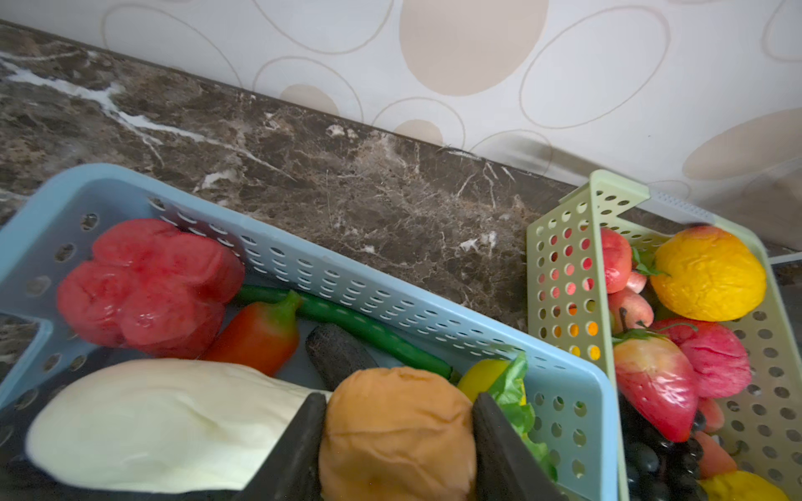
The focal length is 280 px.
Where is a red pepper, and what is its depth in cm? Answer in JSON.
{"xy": [257, 341], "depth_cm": 15.5}
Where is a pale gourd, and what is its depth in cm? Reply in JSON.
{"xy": [168, 425], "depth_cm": 9.9}
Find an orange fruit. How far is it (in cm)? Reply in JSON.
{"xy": [711, 286], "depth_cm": 22.6}
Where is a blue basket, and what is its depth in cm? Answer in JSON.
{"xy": [96, 195], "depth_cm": 12.3}
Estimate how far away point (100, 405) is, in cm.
9.2
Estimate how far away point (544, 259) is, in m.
0.25
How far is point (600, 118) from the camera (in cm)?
27.2
